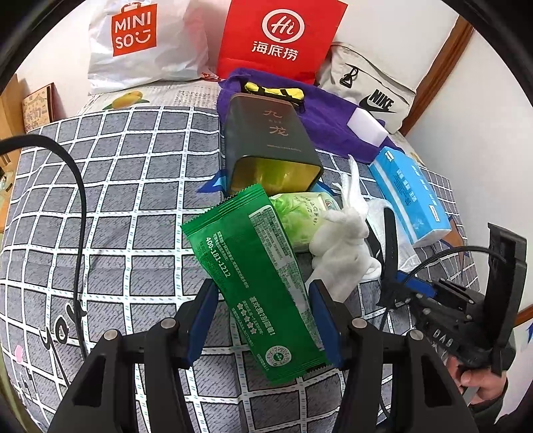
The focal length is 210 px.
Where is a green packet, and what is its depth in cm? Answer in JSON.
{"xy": [239, 241], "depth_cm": 10.6}
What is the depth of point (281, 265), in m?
0.107
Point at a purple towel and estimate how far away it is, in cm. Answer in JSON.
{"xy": [326, 115], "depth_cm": 36.0}
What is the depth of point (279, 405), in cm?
11.3
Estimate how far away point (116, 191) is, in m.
0.163
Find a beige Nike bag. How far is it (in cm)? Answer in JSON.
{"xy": [348, 75], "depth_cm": 35.4}
